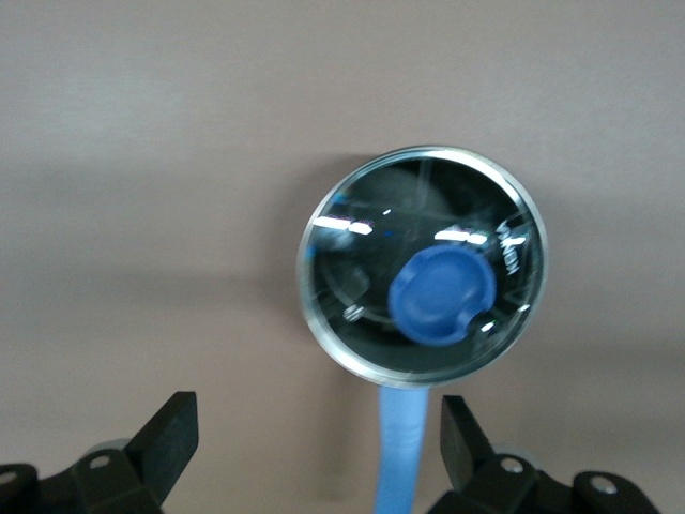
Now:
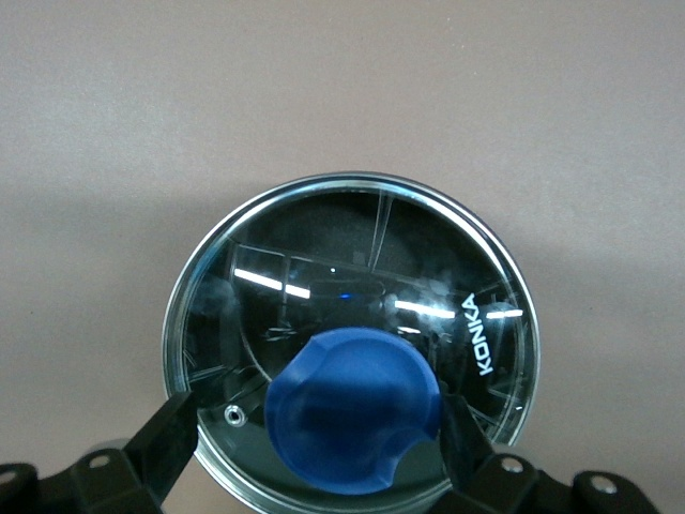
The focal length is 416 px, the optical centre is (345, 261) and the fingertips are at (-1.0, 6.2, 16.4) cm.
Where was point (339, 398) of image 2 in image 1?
[436, 287]
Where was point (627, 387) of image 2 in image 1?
[606, 283]
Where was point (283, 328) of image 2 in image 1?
[377, 254]
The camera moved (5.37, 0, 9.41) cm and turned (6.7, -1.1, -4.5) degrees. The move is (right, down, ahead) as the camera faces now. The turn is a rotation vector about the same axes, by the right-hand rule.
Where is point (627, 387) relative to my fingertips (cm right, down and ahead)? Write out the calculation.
Match in image 1: (606, 283)
Lens distortion: small
Without the rotation = (606, 283) rotated by (-6.7, 1.1, 4.5) degrees = (617, 354)
Disparity in y = 354 − 387 = -33 px
Pixels from centre = 354 − 261 = 93 px
Depth = (focal length × move down − pixels from centre × move ahead) / disparity = (416 × 0 − 93 × 9.41) / (-33) = (0 − 875.13) / (-33) = -875.13 / (-33) = 26.5 cm
Right of the camera ≈ 18.2 cm
Down from the camera ≈ 8.1 cm
Offset = (right, down, depth) − fingertips = (18.2, 8.1, 26.5) − (-1.0, 6.2, 16.4) = (19.2, 1.9, 10.1) cm
If I closed now, would that point be between the fingertips? no
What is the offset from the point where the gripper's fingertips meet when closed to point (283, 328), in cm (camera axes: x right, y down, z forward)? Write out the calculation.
Match in image 1: (377, 254)
Lens distortion: small
Without the rotation = (377, 254) rotated by (-6.7, 1.1, 4.5) degrees = (384, 306)
Disparity in x = 384 − 283 = 101 px
Pixels from centre = 384 − 345 = 39 px
Depth = (focal length × move right − pixels from centre × move ahead) / disparity = (416 × 5.37 − 39 × 9.41) / 101 = (2233.92 − 366.99) / 101 = 1866.93 / 101 = 18.5 cm
Right of the camera = (x − centre x) × depth / focal length = (283 − 345) × 18.5 / 416 = -2.8 cm
Down from the camera = (y − centre y) × depth / focal length = (328 − 261) × 18.5 / 416 = 3.0 cm
Offset = (right, down, depth) − fingertips = (-2.8, 3.0, 18.5) − (-1.0, 6.2, 16.4) = (-1.8, -3.2, 2.1) cm
If I closed now, would that point be between the fingertips? no
